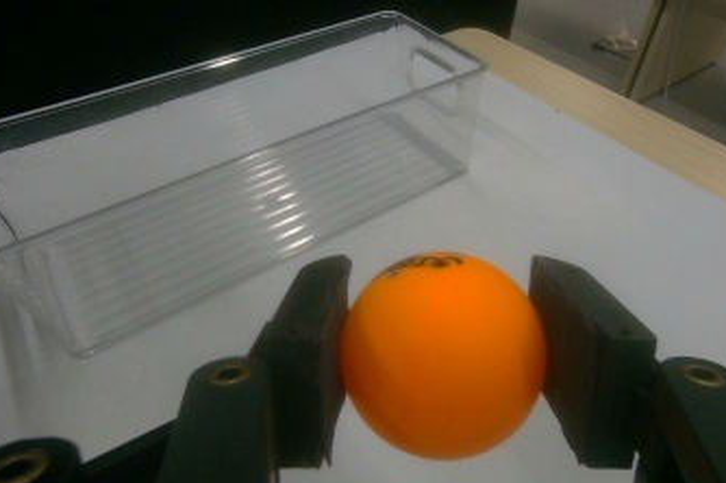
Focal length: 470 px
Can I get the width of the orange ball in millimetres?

approx. 35 millimetres

